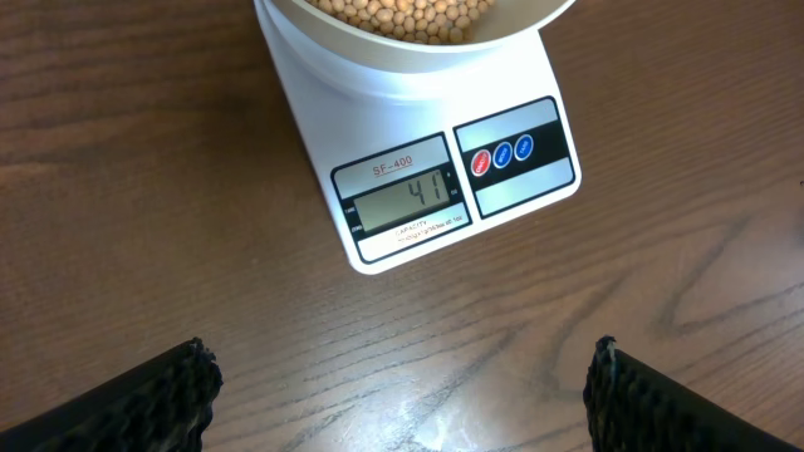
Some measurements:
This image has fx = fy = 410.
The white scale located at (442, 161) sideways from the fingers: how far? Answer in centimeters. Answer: Around 2.1 cm to the right.
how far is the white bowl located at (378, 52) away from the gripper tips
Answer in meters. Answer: About 0.115 m.
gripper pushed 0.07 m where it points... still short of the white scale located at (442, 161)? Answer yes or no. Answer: yes
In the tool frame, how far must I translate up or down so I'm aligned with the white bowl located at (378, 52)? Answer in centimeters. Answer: Move 6.4 cm up.
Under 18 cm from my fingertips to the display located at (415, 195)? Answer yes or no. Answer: yes
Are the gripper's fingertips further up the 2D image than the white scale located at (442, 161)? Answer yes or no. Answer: No.
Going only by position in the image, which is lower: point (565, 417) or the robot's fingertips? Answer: Point (565, 417) is lower in the image.
